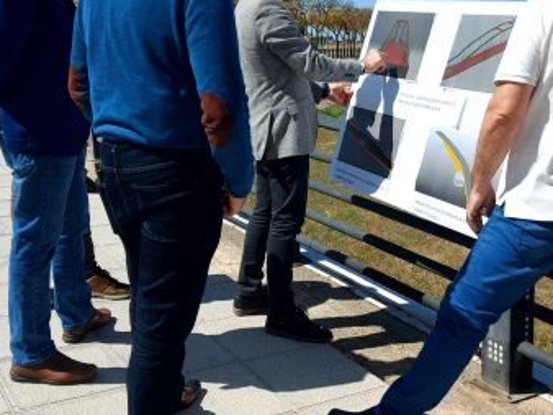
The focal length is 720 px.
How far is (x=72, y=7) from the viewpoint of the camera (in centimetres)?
283

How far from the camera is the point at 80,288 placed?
3.40m

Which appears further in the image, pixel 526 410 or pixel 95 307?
pixel 95 307

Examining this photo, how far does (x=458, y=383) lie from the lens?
3.01m

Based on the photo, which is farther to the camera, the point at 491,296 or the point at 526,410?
the point at 526,410

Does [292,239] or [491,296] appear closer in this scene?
[491,296]

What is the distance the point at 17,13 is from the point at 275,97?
110 cm

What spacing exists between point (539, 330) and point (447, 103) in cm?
330

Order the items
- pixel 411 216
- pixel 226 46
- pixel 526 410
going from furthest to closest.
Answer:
pixel 411 216
pixel 526 410
pixel 226 46

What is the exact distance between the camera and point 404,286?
11.4 ft

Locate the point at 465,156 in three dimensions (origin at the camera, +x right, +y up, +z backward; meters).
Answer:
(0.71, 0.19, -2.67)

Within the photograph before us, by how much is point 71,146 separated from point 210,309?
130cm

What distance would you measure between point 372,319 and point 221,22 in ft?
7.10

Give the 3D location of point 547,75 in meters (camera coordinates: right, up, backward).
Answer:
(0.76, 0.37, -1.95)

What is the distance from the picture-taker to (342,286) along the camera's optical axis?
13.3 ft

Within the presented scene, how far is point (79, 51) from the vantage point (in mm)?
2333

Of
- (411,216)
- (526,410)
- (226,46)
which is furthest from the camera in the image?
(411,216)

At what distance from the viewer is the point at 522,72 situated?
1.93 m

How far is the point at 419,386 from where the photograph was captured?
2.33 metres

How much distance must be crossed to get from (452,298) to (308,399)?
90cm

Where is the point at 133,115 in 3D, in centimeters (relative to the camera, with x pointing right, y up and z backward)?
(-39, 25, -196)

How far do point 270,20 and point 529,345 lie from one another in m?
1.68

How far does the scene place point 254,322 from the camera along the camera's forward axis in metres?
3.62
